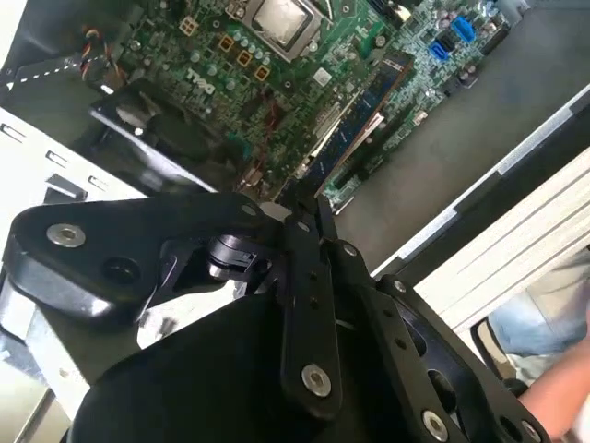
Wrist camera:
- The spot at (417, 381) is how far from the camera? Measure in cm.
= 7.2
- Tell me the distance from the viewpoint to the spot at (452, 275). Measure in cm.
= 46.3
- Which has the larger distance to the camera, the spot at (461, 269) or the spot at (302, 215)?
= spot at (461, 269)
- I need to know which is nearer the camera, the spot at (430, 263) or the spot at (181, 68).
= spot at (430, 263)
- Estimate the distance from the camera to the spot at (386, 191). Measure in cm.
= 33.5
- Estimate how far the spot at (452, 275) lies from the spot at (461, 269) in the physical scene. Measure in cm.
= 1.4
